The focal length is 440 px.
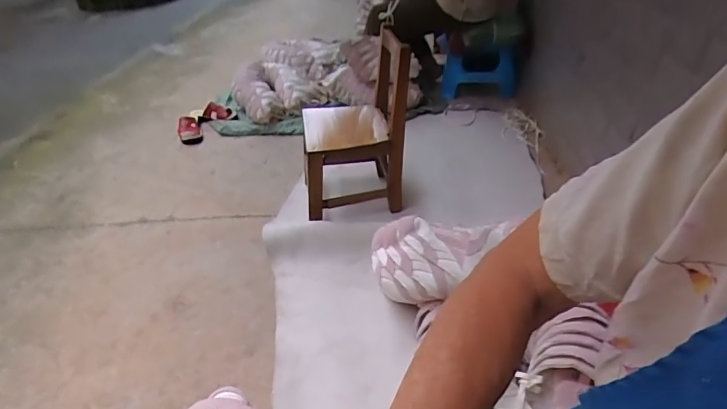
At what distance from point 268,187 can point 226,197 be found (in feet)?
0.83

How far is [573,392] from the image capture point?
73.1 centimetres

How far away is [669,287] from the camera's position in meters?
0.25

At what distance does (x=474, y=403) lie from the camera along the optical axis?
27.7 cm

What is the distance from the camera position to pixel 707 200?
0.22m

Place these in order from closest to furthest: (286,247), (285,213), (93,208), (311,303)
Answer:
(311,303), (286,247), (285,213), (93,208)

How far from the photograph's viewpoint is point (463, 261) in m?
0.85

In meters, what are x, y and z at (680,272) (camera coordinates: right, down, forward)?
(0.173, 0.037, 0.242)

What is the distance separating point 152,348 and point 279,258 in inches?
14.26

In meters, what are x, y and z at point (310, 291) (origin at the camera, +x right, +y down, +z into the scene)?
(-0.131, 0.217, 1.105)

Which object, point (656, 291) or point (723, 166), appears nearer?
point (723, 166)

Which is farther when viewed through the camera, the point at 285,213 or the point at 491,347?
the point at 285,213

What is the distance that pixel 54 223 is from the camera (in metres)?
1.55

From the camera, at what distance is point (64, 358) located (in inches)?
40.63

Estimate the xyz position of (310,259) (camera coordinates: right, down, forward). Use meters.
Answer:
(-0.140, 0.147, 1.182)

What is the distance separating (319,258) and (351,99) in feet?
3.52

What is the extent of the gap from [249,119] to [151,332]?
1271 millimetres

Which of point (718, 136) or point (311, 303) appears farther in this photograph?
point (311, 303)

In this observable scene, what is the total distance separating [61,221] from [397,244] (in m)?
1.29

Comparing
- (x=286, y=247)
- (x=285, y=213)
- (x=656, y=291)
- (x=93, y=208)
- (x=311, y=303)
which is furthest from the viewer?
(x=93, y=208)

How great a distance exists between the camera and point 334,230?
48.71 inches

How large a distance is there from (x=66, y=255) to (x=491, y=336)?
1.46 meters

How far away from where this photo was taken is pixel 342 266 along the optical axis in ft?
3.82
